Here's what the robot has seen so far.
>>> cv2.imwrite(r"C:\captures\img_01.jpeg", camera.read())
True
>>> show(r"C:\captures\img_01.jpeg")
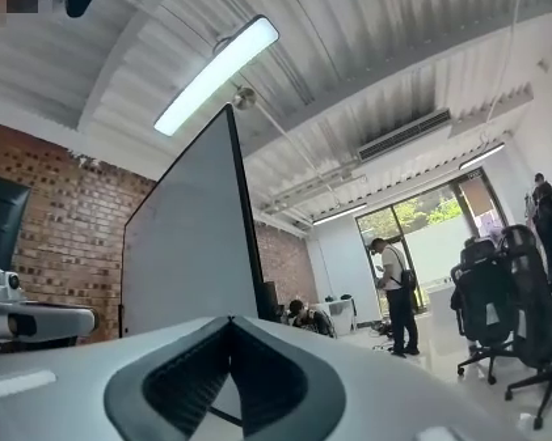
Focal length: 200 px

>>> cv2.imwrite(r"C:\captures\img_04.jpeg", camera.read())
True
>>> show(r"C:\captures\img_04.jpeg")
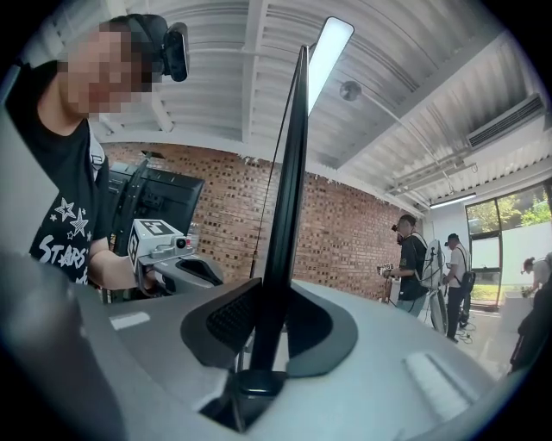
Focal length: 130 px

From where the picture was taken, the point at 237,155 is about 1639 millimetres away.
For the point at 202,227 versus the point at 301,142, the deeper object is the point at 202,227.
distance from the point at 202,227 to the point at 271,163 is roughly 1210 millimetres
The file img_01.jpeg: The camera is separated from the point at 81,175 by 1064 millimetres.
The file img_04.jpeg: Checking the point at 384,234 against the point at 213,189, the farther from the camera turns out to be the point at 384,234.
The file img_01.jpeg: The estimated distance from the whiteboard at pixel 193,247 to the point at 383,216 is 4267 millimetres.
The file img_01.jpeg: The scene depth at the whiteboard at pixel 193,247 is 521 millimetres.
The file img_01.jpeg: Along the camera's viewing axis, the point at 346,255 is 4198 millimetres out.
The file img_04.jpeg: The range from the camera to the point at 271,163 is 1718 millimetres.
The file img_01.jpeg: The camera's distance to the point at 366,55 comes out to 1385 millimetres.
